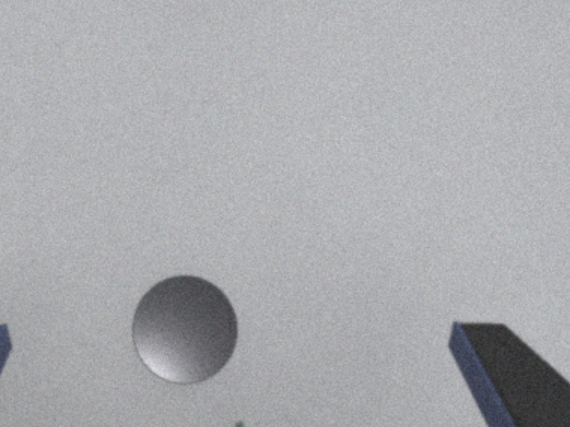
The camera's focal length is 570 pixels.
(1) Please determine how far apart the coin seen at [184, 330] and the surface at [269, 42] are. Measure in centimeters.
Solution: 8.9
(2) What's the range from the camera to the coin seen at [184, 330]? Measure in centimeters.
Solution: 13.4
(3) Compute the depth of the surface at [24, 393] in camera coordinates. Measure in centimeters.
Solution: 12.2
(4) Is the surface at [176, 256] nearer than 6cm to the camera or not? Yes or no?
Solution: No
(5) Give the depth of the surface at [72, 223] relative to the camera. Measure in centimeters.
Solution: 13.7
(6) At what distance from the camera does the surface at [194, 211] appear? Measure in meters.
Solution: 0.146
